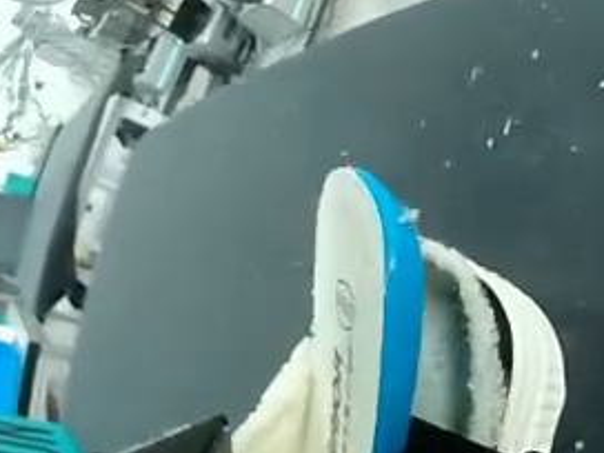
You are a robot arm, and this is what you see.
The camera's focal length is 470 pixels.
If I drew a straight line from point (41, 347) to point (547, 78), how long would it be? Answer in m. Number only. 1.263
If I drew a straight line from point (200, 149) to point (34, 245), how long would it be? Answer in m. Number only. 1.228
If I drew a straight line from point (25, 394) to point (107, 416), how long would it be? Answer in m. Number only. 0.902
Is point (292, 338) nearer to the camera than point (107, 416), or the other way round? point (292, 338)
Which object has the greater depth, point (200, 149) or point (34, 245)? point (34, 245)
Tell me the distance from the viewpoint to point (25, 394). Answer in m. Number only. 1.053
